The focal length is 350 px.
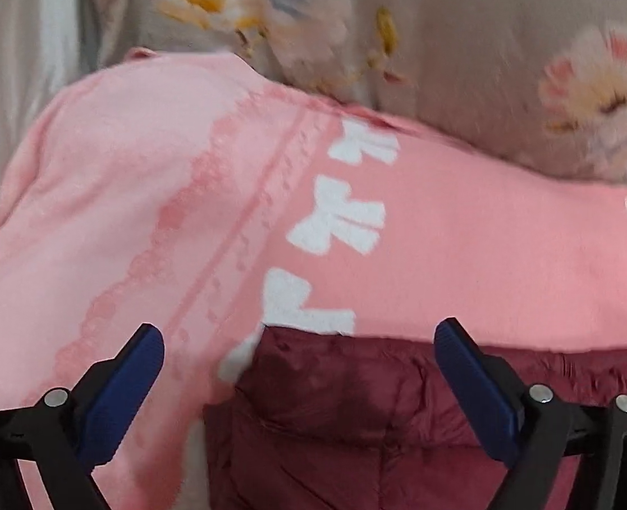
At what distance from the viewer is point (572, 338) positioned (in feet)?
0.964

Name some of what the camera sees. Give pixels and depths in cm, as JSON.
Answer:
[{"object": "pink blanket", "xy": [129, 224], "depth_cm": 31.7}, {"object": "maroon quilted puffer jacket", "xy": [410, 449], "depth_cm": 20.4}]

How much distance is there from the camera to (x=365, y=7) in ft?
1.171

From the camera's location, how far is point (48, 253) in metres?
0.279

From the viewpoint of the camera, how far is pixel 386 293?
320 mm

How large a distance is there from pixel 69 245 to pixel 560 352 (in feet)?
1.695

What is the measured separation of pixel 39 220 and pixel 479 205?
1.728 ft

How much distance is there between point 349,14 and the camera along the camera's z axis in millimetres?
371

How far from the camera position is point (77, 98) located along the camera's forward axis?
348mm

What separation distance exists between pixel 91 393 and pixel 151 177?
31.0 centimetres

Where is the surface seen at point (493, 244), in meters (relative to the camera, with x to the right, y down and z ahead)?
(0.213, -0.008, 0.371)

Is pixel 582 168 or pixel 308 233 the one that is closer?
pixel 308 233

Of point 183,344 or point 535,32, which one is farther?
point 535,32

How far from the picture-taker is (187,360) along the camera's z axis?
9.75 inches

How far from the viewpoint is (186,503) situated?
6.80 inches

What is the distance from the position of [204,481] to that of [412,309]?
0.744 ft

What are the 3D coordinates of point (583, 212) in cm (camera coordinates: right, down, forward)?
(42.7, -5.5, 41.9)

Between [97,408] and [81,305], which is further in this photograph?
[81,305]
